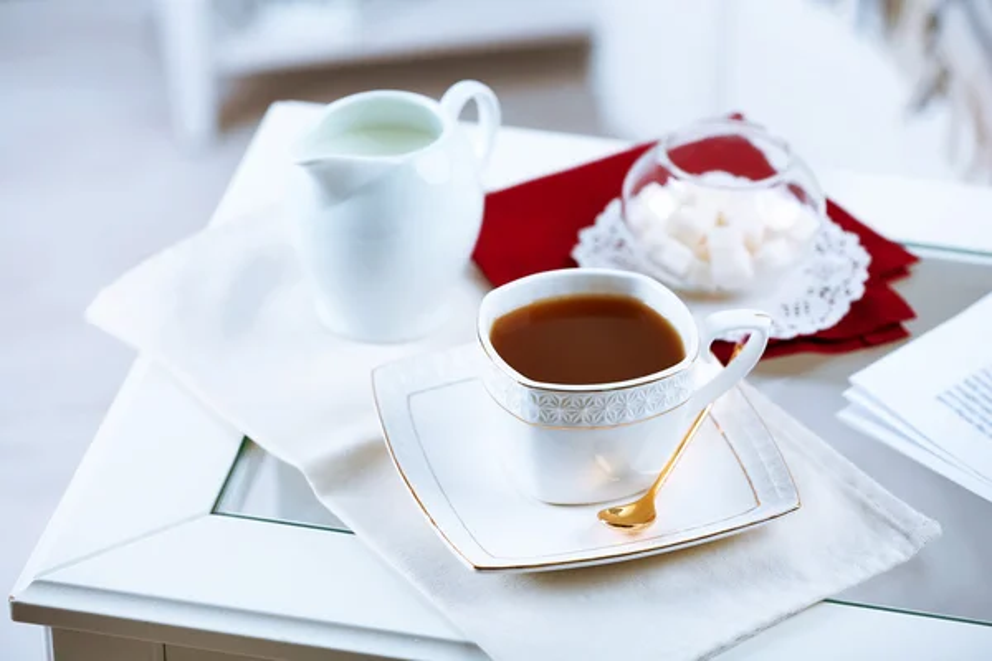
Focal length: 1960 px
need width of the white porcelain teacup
Approximately 8.5 centimetres.
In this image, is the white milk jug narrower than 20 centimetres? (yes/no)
Yes
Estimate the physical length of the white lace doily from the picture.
Maybe 13.2 centimetres.
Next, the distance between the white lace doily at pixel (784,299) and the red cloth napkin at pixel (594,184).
approx 12.8 centimetres
